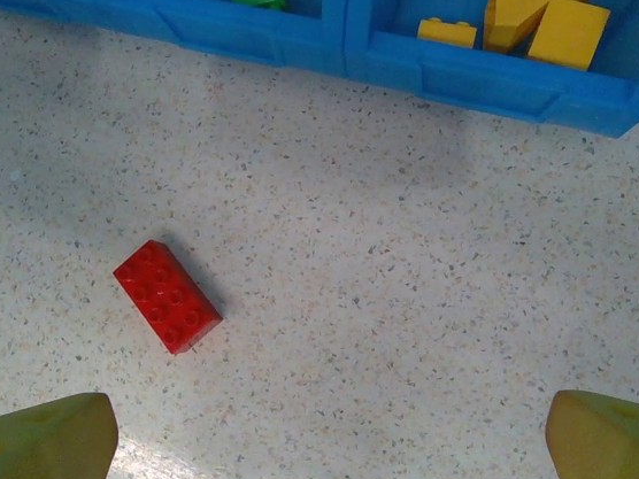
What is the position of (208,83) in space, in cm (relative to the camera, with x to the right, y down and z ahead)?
(-7.5, -10.6, 30.6)

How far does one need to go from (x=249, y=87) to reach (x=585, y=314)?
248 millimetres

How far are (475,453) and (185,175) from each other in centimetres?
24.3

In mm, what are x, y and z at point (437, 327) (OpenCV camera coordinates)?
(68, 51, 258)

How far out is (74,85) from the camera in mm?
321

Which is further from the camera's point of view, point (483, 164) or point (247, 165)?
point (247, 165)

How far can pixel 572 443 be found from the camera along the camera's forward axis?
83 millimetres

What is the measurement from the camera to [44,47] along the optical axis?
0.33 metres

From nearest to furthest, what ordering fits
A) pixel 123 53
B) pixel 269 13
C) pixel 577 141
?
pixel 269 13 < pixel 577 141 < pixel 123 53

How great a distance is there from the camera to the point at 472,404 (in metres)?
0.25

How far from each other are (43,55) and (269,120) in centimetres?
18.1

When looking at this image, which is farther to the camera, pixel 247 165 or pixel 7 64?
pixel 7 64

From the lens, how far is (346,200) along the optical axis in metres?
0.28

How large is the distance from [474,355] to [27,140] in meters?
0.33

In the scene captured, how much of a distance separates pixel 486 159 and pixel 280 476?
0.22m

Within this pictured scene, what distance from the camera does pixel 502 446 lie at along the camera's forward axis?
0.24 meters

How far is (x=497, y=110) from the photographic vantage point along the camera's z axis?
250mm

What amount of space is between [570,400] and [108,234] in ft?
0.94

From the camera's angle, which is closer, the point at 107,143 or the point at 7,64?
the point at 107,143

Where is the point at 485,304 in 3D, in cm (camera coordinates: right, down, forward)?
(9.6, 3.8, 25.7)

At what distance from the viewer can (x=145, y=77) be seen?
0.31 m

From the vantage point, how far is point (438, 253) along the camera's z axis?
0.27 m

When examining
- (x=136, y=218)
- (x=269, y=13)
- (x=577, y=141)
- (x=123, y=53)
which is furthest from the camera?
(x=123, y=53)
